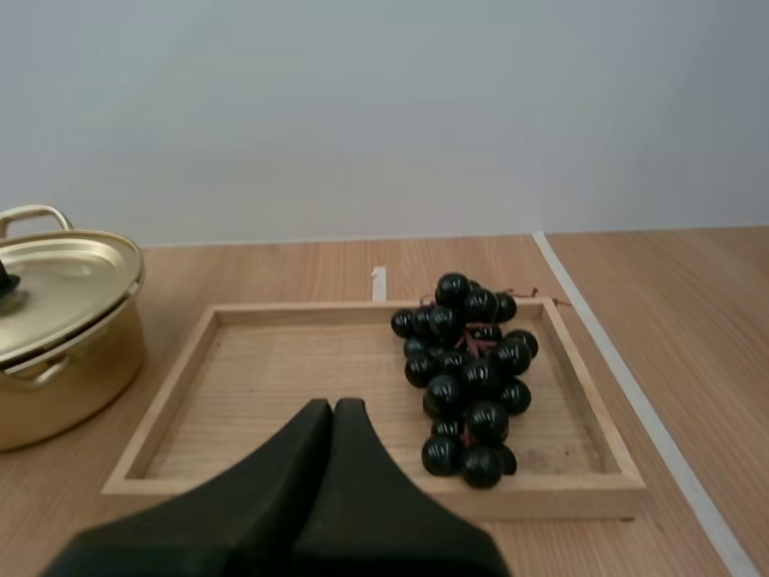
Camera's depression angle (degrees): 33 degrees
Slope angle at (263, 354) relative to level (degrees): 0 degrees
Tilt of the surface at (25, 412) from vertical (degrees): 14 degrees
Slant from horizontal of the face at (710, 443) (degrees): 0 degrees
